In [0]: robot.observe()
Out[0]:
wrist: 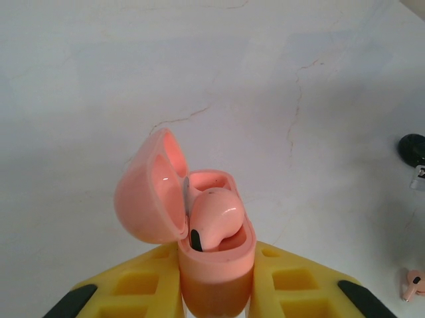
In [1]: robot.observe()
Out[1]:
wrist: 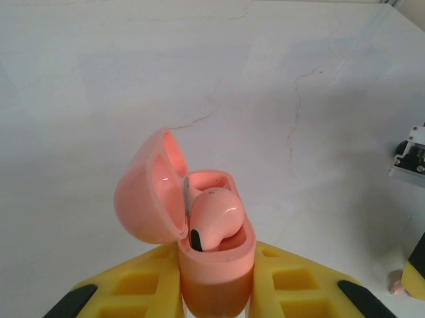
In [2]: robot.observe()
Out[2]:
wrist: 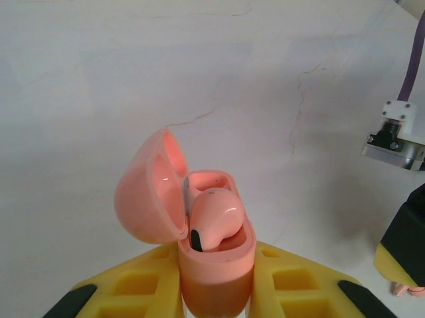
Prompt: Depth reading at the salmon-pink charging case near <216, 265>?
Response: 0.062 metres

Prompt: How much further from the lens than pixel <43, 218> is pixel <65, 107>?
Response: 0.066 metres

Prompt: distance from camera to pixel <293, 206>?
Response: 0.271 metres

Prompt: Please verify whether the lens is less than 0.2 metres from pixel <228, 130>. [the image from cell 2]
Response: no

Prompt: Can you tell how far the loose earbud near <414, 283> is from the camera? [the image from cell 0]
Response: 0.236 metres

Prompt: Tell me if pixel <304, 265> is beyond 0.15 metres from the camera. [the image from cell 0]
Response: no

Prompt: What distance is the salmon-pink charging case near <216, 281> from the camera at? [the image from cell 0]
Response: 0.068 metres

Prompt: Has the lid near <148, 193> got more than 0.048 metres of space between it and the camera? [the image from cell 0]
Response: yes

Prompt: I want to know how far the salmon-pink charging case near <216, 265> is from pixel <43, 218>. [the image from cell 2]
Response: 0.210 metres

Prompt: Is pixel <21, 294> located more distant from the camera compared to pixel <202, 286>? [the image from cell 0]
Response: yes

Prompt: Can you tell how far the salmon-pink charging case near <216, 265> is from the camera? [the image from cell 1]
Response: 0.065 metres

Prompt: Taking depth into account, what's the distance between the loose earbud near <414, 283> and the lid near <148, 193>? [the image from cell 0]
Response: 0.282 metres

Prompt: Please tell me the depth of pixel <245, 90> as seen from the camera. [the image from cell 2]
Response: 0.357 metres

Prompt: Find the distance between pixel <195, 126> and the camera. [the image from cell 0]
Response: 0.291 metres

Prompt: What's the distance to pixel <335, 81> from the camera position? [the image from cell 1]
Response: 0.424 metres

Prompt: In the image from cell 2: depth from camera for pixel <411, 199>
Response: 0.191 metres

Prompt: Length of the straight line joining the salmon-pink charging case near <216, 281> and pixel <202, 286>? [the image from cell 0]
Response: 0.004 metres

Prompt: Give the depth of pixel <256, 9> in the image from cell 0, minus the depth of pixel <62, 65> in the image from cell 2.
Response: 0.154 metres

